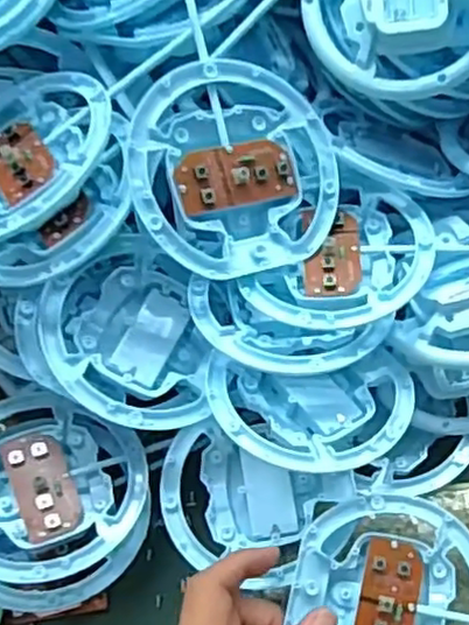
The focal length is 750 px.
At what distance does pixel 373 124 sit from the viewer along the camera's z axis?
46.3cm

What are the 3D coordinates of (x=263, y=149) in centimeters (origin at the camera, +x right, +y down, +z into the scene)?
(1.7, -8.0, 39.4)

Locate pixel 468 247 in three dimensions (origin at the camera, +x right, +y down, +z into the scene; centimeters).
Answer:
(12.7, -3.4, 40.1)

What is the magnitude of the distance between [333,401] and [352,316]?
0.049 meters

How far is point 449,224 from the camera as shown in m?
0.405

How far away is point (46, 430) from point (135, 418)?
0.237ft

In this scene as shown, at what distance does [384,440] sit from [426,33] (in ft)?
0.651

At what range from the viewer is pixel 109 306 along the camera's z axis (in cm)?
41.5

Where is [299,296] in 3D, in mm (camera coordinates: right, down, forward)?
(34, -7, 388)

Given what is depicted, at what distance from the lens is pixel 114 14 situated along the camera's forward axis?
41.4 cm

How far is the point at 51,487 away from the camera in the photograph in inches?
16.00

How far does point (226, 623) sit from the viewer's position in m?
0.326

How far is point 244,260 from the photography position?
387 millimetres

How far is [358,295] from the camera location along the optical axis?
379 mm

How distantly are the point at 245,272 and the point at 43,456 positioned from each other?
14.9 cm

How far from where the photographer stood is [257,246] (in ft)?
1.268
